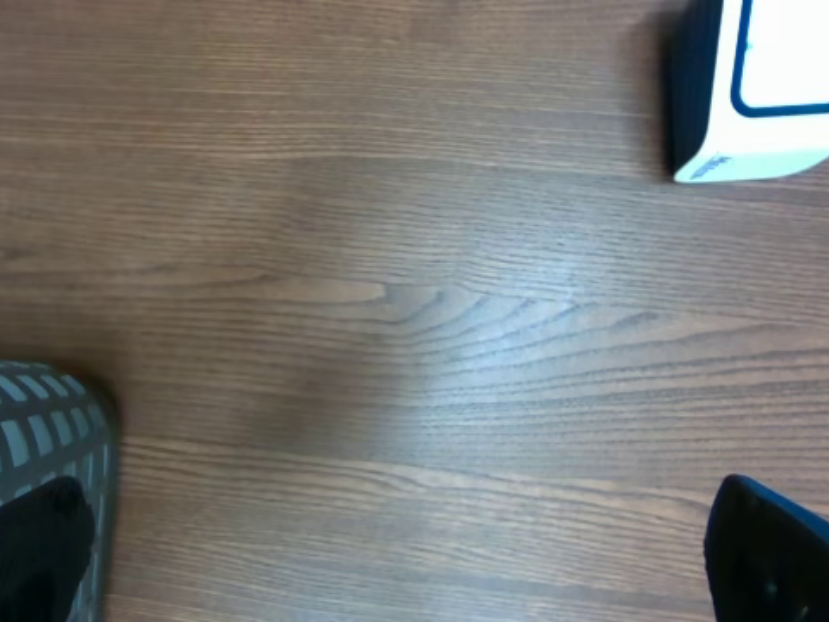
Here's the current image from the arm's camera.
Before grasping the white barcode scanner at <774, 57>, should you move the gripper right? Yes
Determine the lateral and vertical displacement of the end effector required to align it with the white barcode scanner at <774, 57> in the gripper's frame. 22.9 cm to the right, 6.4 cm up
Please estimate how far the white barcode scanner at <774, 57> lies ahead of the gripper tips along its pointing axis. Roughly 27.1 cm
